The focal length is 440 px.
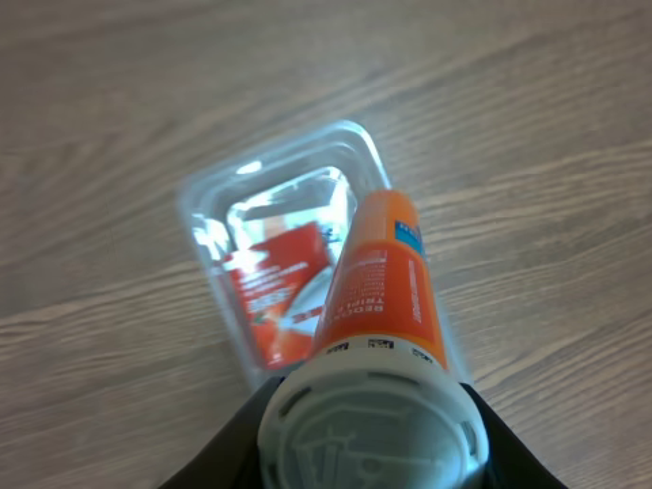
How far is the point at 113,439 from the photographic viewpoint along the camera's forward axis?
0.38 meters

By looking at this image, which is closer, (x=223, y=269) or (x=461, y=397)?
(x=461, y=397)

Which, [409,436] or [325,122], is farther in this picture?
[325,122]

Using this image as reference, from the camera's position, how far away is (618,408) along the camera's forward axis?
0.40m

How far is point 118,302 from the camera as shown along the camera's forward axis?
14.95 inches

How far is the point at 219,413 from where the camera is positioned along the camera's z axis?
383 mm

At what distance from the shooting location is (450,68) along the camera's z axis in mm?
389

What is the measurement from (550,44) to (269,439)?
0.45m

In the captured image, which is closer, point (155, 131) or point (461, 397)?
point (461, 397)

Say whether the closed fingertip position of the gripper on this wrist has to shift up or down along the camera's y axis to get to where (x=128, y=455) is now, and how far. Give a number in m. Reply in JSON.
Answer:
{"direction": "down", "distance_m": 0.142}

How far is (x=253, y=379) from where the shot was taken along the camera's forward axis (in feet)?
1.26

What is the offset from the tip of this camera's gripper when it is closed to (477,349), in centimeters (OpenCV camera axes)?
(13.0, 6.2, 29.6)

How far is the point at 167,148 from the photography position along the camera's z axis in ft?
1.25

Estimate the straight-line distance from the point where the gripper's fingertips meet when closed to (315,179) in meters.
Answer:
0.30

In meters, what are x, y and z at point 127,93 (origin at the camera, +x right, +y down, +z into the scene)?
(-0.163, -0.125, 0.379)

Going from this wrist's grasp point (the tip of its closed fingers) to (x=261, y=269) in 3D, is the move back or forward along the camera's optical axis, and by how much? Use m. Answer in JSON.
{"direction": "forward", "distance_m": 0.225}

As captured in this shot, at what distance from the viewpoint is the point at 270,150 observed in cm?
38.3

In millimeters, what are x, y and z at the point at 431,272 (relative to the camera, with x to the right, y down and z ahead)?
(95, 25, 389)

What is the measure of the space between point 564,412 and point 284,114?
1.229 feet

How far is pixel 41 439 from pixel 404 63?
1.439 ft

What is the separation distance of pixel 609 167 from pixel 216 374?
405 millimetres

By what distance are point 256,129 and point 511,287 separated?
0.27m

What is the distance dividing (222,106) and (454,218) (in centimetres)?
22.3

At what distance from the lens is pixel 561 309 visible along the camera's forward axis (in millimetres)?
394

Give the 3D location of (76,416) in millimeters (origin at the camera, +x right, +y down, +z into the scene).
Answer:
(-203, 141, 379)
